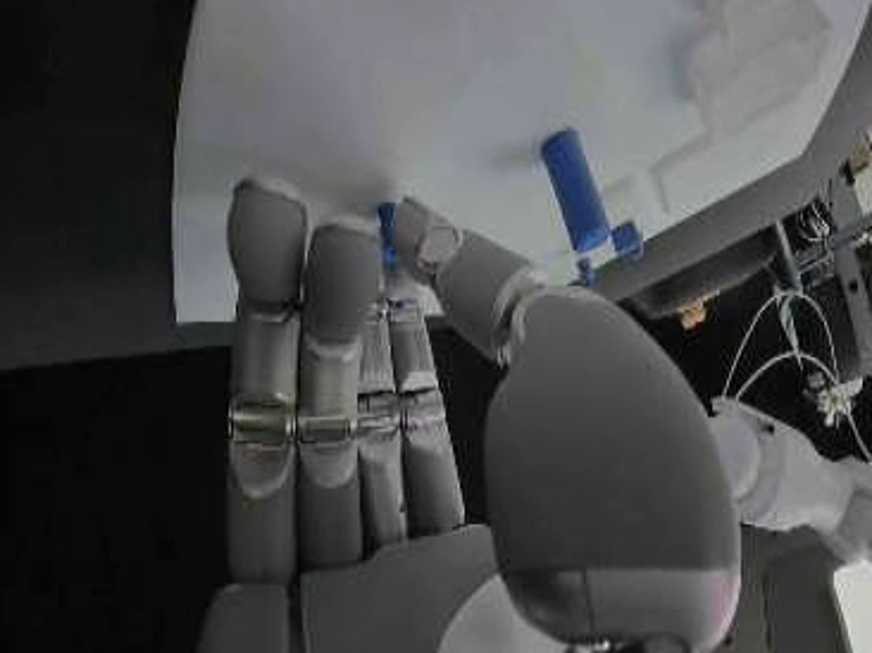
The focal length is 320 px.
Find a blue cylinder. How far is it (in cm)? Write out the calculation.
Position in the image: (580, 203)
Edges: (557, 135), (594, 248)
Apparent size = √((594 − 557)² + (248 − 135)²) = 119 px
Physical size ≈ 4.1 cm
Distance = focal length × physical size / apparent size = 320 × 4.1 / 119 = 11.0 cm
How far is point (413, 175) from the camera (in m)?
0.13
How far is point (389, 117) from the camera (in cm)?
9.7
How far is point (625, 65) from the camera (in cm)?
9.9
